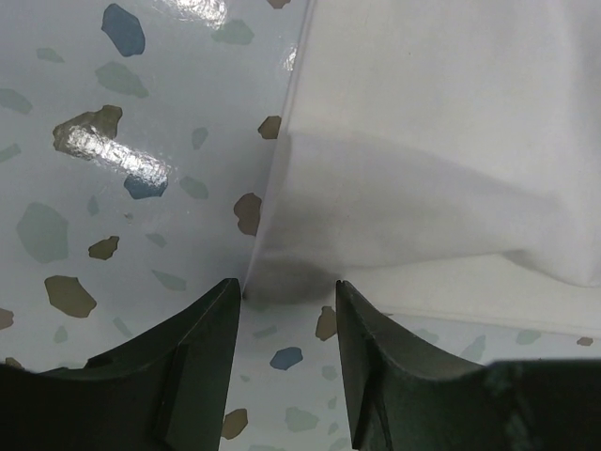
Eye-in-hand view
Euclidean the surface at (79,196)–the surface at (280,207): 3.0 in
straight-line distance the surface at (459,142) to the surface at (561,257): 3.3 in
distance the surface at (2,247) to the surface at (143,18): 3.9 in
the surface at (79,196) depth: 5.3 in
